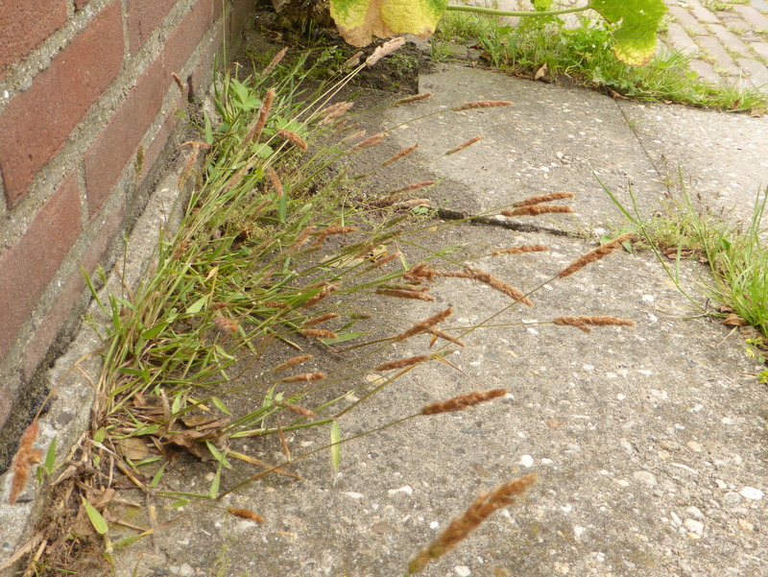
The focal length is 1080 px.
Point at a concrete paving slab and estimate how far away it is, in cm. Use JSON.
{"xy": [526, 144], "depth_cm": 119.1}
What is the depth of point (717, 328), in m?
0.907
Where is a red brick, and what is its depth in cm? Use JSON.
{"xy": [71, 293], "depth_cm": 70.9}
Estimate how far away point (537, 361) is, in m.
0.841
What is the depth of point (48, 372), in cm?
68.3
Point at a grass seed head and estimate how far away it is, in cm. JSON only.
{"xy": [594, 254], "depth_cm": 62.9}
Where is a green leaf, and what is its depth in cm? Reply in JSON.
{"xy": [335, 444], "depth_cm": 66.2}
